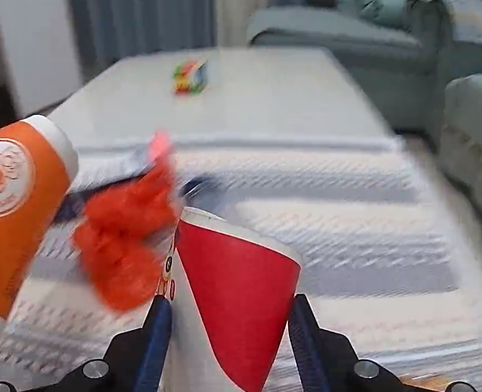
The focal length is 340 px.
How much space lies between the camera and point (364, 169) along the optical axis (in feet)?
1.348

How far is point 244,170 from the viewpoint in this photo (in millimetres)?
415

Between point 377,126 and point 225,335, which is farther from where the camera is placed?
point 377,126

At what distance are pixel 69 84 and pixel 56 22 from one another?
42.8 centimetres

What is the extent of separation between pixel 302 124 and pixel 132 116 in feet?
1.015

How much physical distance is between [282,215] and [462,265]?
0.192 m

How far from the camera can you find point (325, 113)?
0.566 meters

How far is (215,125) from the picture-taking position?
53.4 centimetres

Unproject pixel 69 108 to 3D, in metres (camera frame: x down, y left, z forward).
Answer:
(-0.212, 0.396, 0.695)

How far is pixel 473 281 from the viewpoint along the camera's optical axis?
25.1 cm

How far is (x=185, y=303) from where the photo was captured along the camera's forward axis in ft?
0.328

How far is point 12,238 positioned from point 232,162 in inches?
12.63

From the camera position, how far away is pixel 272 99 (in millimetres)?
625

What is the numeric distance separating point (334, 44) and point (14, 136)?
3.848ft

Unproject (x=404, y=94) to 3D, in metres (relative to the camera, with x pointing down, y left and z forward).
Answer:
(-0.415, -0.652, 1.196)

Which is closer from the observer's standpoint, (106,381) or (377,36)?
(106,381)

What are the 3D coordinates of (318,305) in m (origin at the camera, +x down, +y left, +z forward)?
(0.084, -0.061, 0.248)

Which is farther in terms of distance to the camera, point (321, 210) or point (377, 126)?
point (377, 126)

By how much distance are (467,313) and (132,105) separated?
660 mm

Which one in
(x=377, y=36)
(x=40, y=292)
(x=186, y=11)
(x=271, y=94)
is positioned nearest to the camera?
(x=40, y=292)

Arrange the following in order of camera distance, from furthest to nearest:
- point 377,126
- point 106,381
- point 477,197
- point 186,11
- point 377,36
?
1. point 186,11
2. point 377,36
3. point 477,197
4. point 377,126
5. point 106,381

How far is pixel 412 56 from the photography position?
43.04 inches

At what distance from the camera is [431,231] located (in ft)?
1.016
